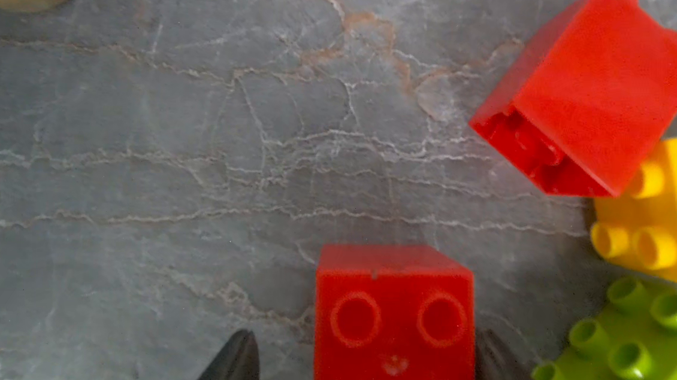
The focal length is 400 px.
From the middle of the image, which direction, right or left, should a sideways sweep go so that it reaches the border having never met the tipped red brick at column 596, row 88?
Left.

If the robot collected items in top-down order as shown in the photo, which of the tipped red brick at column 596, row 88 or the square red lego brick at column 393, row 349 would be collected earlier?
The tipped red brick.

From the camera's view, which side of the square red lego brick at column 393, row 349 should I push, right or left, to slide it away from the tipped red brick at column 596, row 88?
Right.

